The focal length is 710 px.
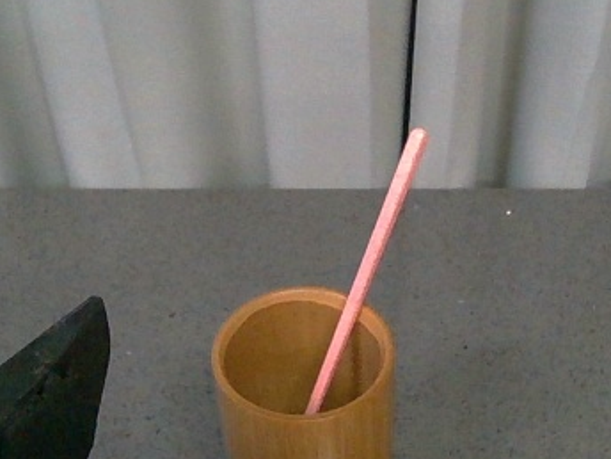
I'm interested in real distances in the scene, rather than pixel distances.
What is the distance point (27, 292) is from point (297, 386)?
0.938 feet

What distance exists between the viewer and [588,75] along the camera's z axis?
577 millimetres

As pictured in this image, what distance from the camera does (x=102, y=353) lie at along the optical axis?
0.102 meters

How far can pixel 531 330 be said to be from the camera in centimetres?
50.4

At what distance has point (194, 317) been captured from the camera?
0.527m

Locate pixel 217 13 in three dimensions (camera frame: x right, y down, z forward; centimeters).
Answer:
(-7.6, -18.7, 60.2)

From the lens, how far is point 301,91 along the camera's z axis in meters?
0.611

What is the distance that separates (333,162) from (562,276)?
22.4 cm

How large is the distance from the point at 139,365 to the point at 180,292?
7.7cm

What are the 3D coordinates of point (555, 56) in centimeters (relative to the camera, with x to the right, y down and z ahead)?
(21.4, -14.9, 58.9)

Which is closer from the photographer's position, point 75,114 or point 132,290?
point 132,290

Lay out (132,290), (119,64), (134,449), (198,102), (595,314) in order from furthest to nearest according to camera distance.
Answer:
(198,102), (119,64), (132,290), (595,314), (134,449)

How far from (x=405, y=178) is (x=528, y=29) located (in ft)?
1.170

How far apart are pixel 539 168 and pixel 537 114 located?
0.055 m

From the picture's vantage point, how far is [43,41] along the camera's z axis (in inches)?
23.69

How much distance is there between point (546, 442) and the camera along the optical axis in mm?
426

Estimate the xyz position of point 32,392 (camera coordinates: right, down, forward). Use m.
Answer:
(-0.031, 0.018, 0.082)

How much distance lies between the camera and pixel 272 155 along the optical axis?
660 mm

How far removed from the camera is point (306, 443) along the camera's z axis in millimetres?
294

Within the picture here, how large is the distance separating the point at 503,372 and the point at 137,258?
0.984ft

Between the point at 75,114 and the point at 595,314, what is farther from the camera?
the point at 75,114

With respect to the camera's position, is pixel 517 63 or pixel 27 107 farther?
pixel 27 107

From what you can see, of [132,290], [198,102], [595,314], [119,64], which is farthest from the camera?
[198,102]
